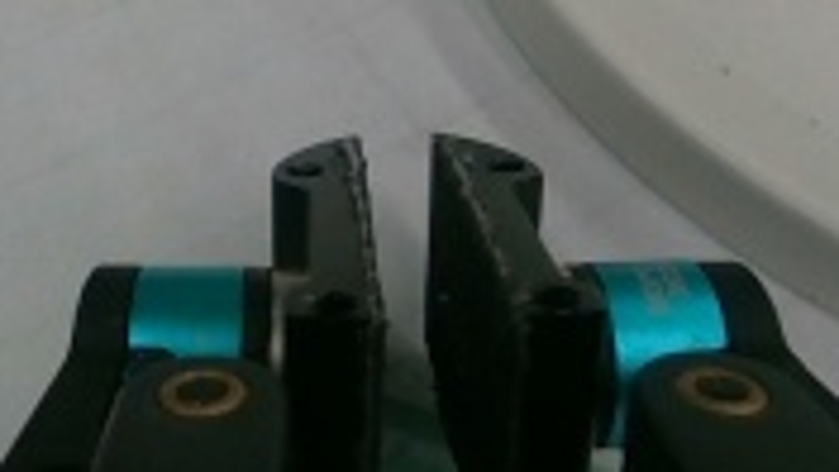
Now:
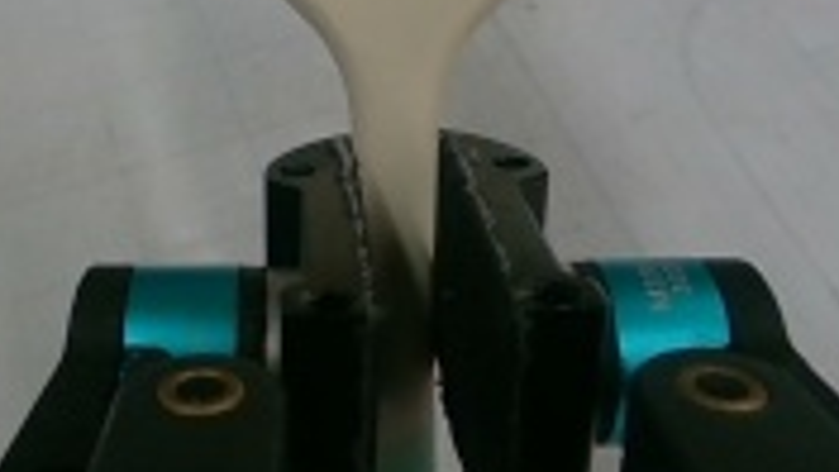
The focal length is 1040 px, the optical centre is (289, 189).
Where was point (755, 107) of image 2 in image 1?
out of view
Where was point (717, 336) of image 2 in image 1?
on the gripper
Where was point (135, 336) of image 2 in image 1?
on the gripper
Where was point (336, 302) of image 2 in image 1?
on the gripper
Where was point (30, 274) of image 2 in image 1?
out of view
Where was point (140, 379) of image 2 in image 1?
on the gripper
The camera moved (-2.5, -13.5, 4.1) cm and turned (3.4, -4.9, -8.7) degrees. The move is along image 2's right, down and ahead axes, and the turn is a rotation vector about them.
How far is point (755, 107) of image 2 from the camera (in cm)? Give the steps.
In image 1: out of view, so can't triangulate
Depth by eye ~ 18.8 cm
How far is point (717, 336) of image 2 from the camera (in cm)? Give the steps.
In image 1: it moves with the camera, so can't triangulate
Depth by eye ~ 7.8 cm
